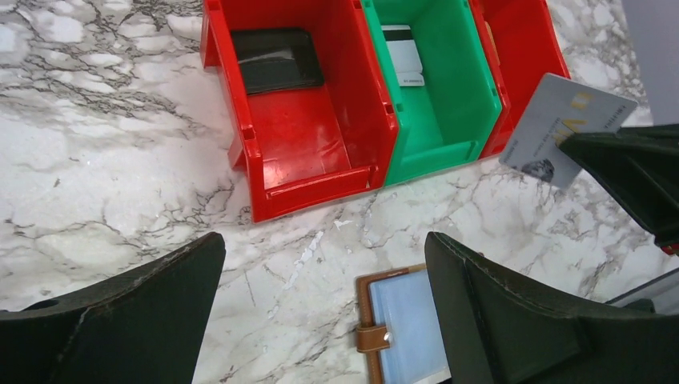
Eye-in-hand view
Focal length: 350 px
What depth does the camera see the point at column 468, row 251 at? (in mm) I'd say 117 millimetres.
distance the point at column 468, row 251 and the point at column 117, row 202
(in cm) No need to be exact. It comes to 25 centimetres.
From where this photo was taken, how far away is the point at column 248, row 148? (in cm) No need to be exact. Around 22 centimetres.
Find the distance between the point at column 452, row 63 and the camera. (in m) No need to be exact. The camera is 0.35 metres from the point at column 452, row 63.
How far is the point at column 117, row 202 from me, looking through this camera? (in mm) Roughly 255 millimetres.
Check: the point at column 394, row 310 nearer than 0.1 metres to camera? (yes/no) No.
